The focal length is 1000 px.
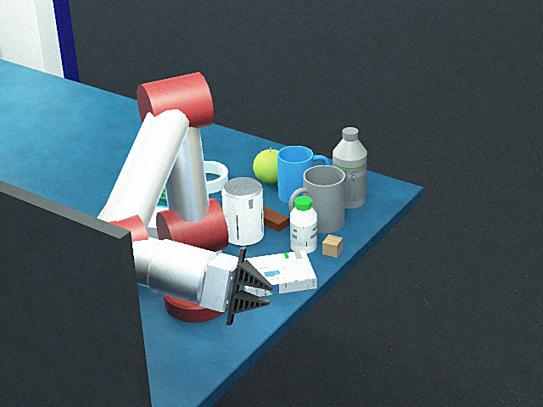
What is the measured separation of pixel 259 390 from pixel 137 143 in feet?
4.896

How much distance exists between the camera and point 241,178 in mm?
1833

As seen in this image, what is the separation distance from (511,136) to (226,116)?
119.0cm

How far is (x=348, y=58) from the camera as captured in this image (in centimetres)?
472.8

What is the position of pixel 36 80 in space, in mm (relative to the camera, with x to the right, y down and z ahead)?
(-585, -308, 2481)

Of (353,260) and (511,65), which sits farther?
(511,65)

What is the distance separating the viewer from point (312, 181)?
1889 millimetres

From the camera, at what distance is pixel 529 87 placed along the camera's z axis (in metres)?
4.416

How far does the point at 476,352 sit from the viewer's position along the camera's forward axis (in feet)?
9.598

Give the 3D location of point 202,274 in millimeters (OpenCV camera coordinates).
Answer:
(-92, 94, 1322)

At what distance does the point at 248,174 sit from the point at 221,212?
1.549ft

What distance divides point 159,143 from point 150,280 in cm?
22.2

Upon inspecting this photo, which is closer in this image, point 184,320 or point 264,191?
point 184,320

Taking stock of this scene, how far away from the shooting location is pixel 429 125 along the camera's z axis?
4.134 m

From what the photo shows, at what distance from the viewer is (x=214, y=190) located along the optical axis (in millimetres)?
2001

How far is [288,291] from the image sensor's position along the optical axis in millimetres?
1715
